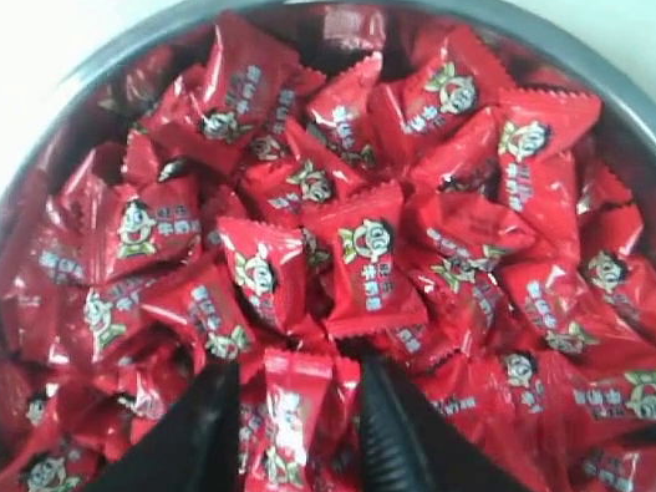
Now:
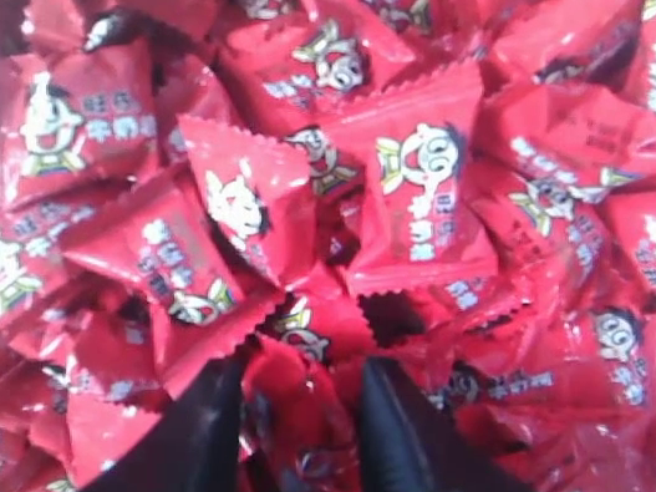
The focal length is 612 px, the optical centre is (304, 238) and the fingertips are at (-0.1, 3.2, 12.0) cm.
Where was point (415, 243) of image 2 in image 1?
[368, 297]
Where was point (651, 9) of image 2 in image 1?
[502, 148]
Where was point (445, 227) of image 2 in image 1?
[386, 285]
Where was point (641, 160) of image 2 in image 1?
[508, 239]
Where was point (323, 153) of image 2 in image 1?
[307, 243]
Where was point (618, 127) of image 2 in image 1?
[489, 219]
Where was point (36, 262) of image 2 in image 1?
[123, 314]
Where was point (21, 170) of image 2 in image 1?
[117, 255]
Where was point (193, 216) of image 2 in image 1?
[224, 284]
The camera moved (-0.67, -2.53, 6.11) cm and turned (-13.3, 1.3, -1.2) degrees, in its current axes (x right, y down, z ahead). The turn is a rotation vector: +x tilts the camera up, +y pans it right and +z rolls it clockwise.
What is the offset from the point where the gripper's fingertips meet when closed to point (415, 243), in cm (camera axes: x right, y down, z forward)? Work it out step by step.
Same point in image 1: (368, 297)
Lens distortion: small
Without the rotation = (368, 297) rotated by (13.3, -1.3, 1.2) degrees = (354, 155)
Parallax in y = 155 - 243 = -88 px
Pixels from centre = 155 - 238 = -83 px
Depth = (focal length × move down - pixels from centre × move ahead) / parallax = (612 × (-2.53) - (-83) × 6.11) / (-88) = (-1548.36 - (-507.13)) / (-88) = -1041.23 / (-88) = 11.8 cm
Right of the camera = (x - centre x) × depth / focal length = (415 - 304) × 11.8 / 612 = 2.1 cm
Down from the camera = (y - centre y) × depth / focal length = (243 - 238) × 11.8 / 612 = 0.1 cm
Offset = (right, down, depth) - fingertips = (2.1, 0.1, 11.8) - (-0.1, 3.2, 12.0) = (2.2, -3.1, -0.2) cm
Between the fingers? no
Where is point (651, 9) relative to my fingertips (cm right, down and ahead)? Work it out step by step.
Same point in image 1: (502, 148)
Lens distortion: small
Without the rotation = (502, 148) rotated by (13.3, -1.3, 1.2) degrees = (502, 1)
Parallax in x = 502 - 651 = -149 px
Pixels from centre = 502 - 304 = 198 px
Depth = (focal length × move right - pixels from centre × move ahead) / parallax = (612 × (-0.67) - 198 × 6.11) / (-149) = (-410.04 - 1209.78) / (-149) = -1619.82 / (-149) = 10.9 cm
Right of the camera = (x - centre x) × depth / focal length = (651 - 304) × 10.9 / 612 = 6.2 cm
Down from the camera = (y - centre y) × depth / focal length = (9 - 238) × 10.9 / 612 = -4.1 cm
Offset = (right, down, depth) - fingertips = (6.2, -4.1, 10.9) - (-0.1, 3.2, 12.0) = (6.3, -7.3, -1.1) cm
Between the fingers? no
